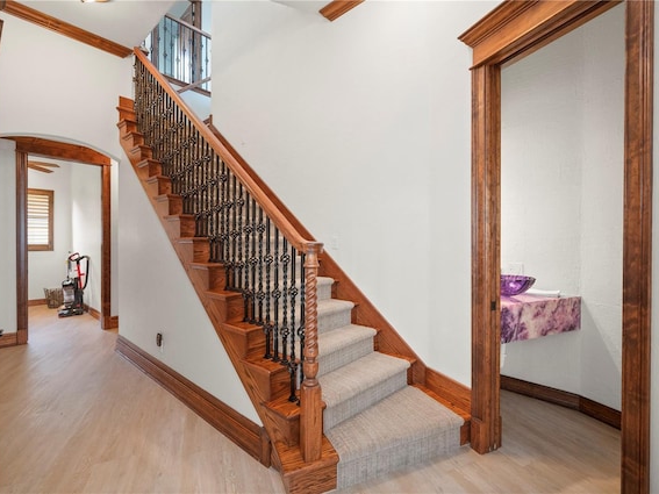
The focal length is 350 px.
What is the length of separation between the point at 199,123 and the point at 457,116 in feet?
6.02

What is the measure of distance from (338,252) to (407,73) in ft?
4.85

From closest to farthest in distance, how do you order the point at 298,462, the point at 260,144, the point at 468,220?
the point at 298,462
the point at 468,220
the point at 260,144

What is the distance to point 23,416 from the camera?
252 cm

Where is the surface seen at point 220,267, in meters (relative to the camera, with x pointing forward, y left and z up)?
(2.49, 0.76, -0.15)

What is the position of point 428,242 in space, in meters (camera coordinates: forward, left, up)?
(2.33, -0.66, 0.03)

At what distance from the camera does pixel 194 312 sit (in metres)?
2.60

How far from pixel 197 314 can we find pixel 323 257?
1151mm

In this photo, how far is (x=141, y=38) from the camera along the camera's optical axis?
399 cm

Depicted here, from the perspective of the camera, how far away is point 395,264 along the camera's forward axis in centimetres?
257

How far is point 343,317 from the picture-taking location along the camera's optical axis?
2.74 meters

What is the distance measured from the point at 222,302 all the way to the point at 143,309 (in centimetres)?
159

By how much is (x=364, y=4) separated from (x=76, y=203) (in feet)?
21.7

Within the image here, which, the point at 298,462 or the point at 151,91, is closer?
the point at 298,462

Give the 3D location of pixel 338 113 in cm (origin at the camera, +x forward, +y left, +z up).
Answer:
(301, -8, 115)

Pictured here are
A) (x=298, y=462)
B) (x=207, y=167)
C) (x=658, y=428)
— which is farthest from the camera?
(x=207, y=167)

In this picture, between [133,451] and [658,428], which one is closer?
[658,428]

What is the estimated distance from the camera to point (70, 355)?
12.9 feet

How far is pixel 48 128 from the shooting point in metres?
3.69

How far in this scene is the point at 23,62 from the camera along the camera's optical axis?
3558 millimetres

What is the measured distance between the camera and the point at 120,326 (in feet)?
13.2

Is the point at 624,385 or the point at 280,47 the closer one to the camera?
the point at 624,385

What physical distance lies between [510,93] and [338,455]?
3.00 m
